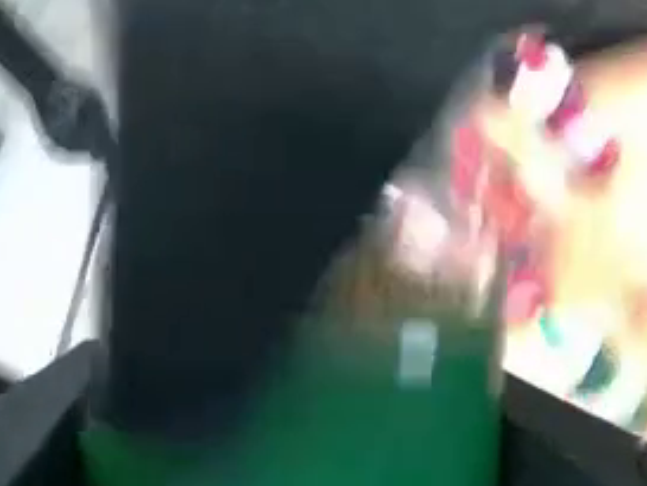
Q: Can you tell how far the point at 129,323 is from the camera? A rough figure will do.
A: 7 centimeters
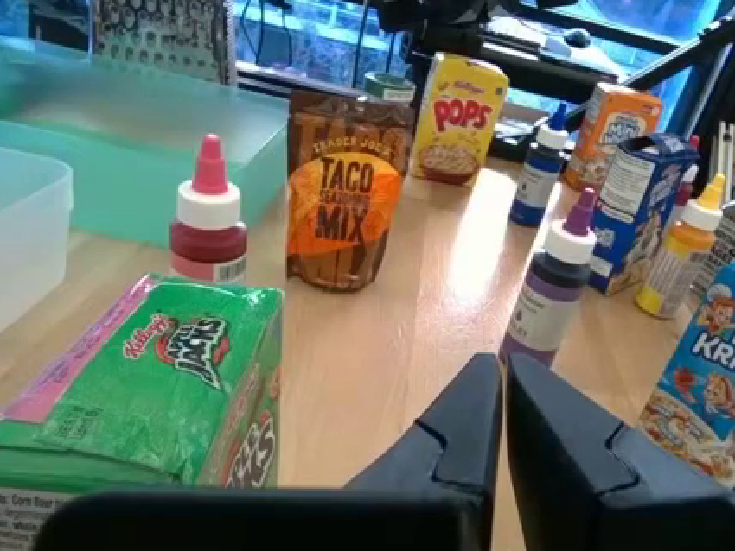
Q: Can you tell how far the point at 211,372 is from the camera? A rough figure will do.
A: 13 centimeters
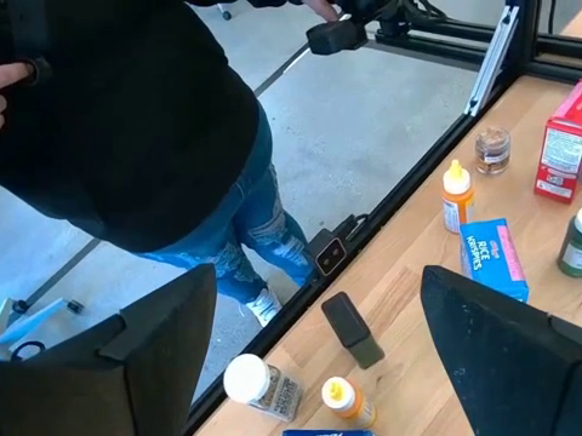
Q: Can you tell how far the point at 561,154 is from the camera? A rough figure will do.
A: 42 centimeters
